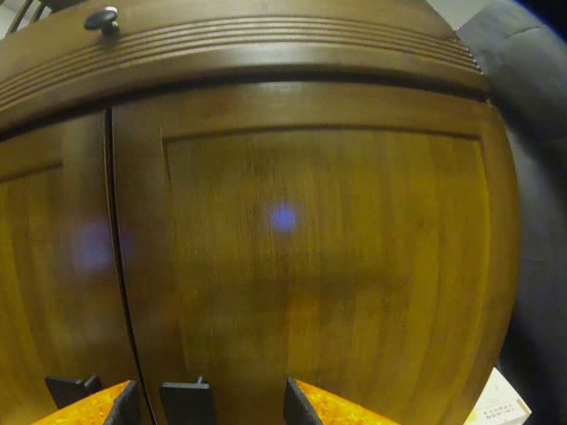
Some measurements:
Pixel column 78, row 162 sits 140 mm from the camera.
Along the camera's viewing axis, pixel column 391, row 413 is 166 mm out.
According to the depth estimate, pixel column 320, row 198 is 155 mm from the camera.
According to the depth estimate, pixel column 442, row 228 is 163 mm from the camera.
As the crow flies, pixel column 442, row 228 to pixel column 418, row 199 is 26 mm.
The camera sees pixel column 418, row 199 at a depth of 161 mm.
